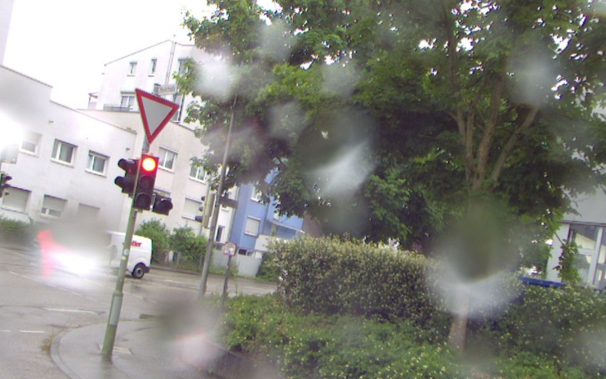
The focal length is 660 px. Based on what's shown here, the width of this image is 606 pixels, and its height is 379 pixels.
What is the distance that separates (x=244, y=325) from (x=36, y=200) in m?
33.2

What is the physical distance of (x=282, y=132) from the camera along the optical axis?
606 inches

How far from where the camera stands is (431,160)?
10.1 meters

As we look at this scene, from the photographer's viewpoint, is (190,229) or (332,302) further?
(190,229)

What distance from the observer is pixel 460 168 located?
9.59m

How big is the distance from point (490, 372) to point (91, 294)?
53.9 feet

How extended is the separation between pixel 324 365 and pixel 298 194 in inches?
298

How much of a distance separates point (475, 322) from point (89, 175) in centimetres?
3674

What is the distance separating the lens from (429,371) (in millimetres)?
6688

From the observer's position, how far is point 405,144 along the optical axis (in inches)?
357

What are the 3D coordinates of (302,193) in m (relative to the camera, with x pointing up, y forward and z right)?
(-0.09, 14.87, -0.02)

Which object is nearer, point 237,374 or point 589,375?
point 589,375

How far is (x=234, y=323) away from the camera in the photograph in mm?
9855

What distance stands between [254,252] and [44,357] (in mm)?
46141

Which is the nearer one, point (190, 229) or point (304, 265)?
point (304, 265)

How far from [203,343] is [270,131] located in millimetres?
7716

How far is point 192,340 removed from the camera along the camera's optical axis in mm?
10189

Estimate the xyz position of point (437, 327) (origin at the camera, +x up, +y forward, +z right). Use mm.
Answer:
(-1710, 8424, 1739)

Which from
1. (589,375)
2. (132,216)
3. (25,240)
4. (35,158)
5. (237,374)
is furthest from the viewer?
(132,216)

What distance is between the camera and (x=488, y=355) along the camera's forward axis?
26.8 ft

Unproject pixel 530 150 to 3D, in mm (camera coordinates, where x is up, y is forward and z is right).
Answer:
(433, 8023, 2687)

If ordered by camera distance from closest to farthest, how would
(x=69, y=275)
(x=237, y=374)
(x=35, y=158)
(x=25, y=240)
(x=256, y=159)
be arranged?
(x=237, y=374) < (x=256, y=159) < (x=69, y=275) < (x=25, y=240) < (x=35, y=158)

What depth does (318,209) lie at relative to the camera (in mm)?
16358
